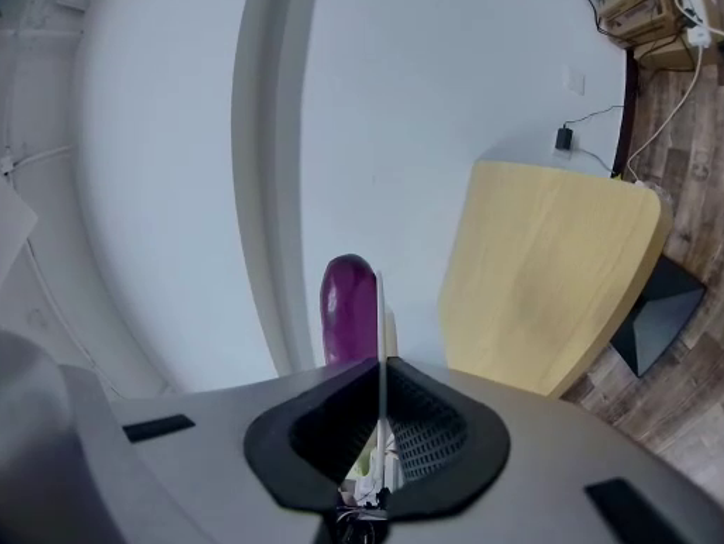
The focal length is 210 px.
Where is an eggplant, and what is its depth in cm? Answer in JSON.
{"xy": [350, 309], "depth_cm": 13.8}
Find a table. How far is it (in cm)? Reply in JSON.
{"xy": [551, 269], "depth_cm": 27.3}
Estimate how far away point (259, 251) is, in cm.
81.3
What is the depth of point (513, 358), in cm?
32.5
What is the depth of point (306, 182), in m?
0.750
